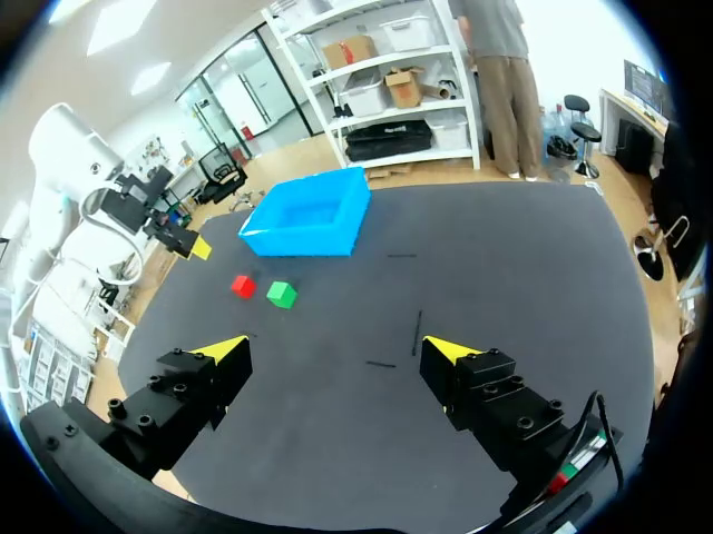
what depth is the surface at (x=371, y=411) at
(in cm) Around 22 centimetres.
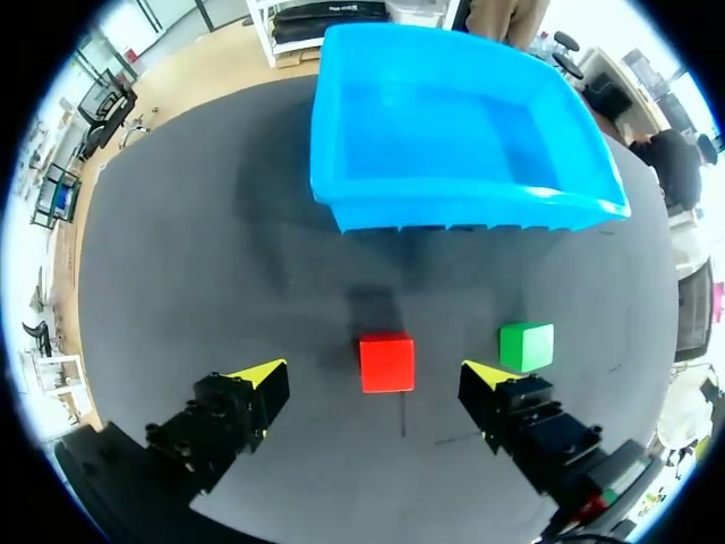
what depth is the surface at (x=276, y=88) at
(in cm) Around 17 centimetres.
